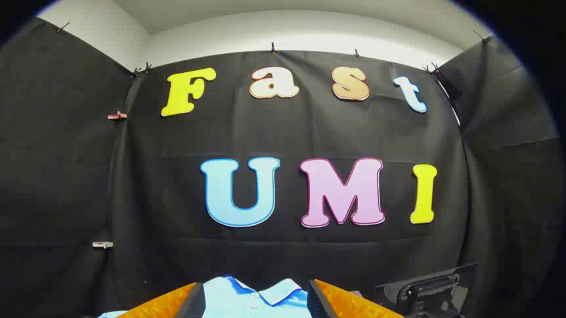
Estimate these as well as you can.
please estimate depth for the wall at (291, 247) 0.764 m
please estimate depth for pixel (176, 231) 0.767 m
please estimate depth for pixel (301, 36) 1.098 m
please estimate depth for pixel (146, 275) 0.689 m
please estimate depth for pixel (198, 115) 0.922 m
